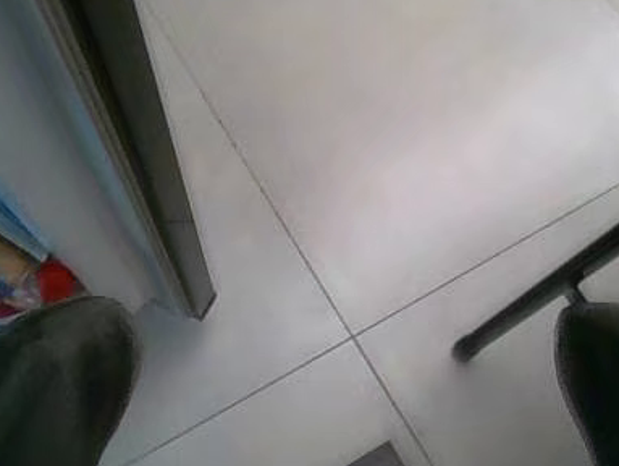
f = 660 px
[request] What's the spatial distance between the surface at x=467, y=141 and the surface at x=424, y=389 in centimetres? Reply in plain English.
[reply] Best guess: 31 cm.
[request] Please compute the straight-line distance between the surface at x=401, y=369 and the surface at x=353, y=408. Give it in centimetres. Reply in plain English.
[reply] It comes to 7 cm.
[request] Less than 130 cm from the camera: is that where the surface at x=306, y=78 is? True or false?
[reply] True.
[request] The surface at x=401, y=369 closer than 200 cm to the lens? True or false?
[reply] True.
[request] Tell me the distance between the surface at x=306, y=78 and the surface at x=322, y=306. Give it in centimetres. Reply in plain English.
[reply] Best guess: 30 cm.
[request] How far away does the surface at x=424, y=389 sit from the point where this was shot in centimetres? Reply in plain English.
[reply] Looks like 71 cm.
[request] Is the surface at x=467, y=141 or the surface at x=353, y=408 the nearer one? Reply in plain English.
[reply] The surface at x=353, y=408 is in front.
